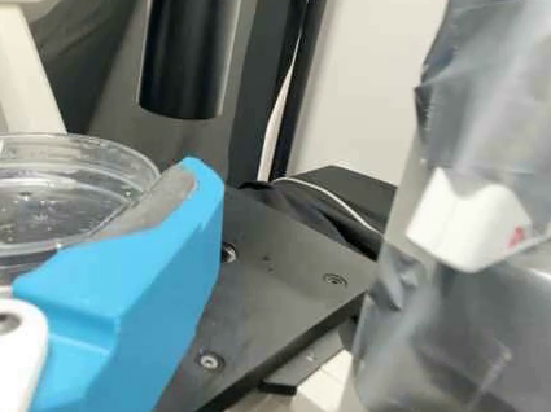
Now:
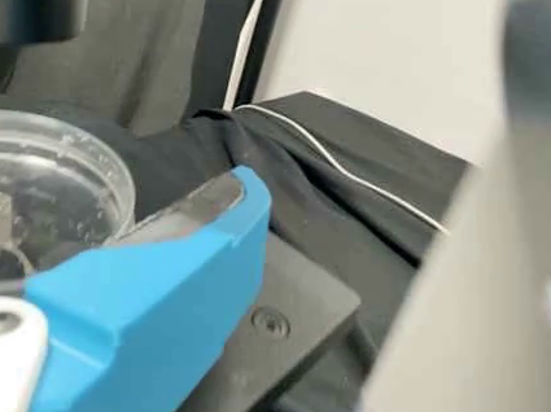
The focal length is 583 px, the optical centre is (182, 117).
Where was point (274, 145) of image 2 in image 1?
[311, 209]
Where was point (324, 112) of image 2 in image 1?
[353, 183]
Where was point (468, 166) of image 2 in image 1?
hidden
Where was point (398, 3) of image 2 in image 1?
[403, 87]
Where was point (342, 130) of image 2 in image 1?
[368, 196]
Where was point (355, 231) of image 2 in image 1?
hidden
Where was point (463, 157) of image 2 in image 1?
hidden
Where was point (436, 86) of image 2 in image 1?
hidden
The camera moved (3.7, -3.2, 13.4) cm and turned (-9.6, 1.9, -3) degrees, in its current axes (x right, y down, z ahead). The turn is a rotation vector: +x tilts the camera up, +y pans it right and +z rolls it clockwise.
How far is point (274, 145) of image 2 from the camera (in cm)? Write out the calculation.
Match in image 1: (311, 209)
Lens distortion: small
Without the rotation = (311, 209) rotated by (9.6, -1.9, 3) degrees = (287, 116)
Parallax in y = 116 - 145 = -29 px
Pixels from centre = 116 - 117 = -1 px
Depth = (focal length * move down - pixels from centre * move ahead) / parallax = (583 * (-3.2) - (-1) * 13.4) / (-29) = (-1865.6 - (-13.4)) / (-29) = -1852.2 / (-29) = 63.9 cm
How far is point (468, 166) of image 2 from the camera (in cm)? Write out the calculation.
Match in image 1: hidden, so can't triangulate
Estimated depth: about 70.9 cm
